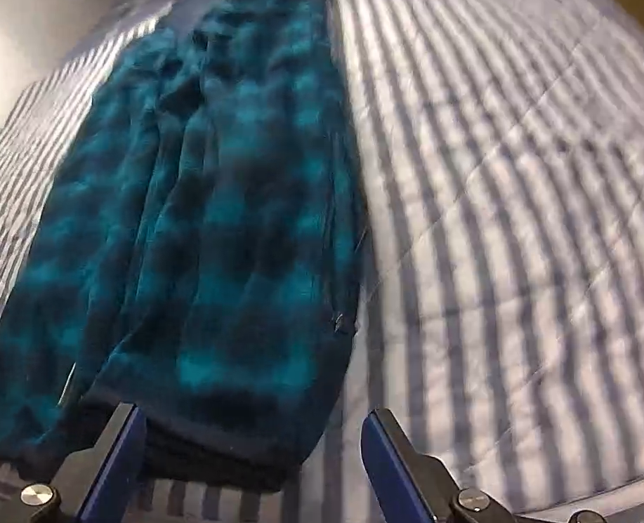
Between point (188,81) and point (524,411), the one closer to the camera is point (524,411).
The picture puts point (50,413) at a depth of 0.221 m.
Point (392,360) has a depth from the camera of 0.211 m.
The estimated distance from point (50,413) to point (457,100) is 0.353 m.
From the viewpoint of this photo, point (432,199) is 0.251 m away.
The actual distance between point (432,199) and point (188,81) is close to 0.254 m.
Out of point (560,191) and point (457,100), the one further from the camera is point (457,100).
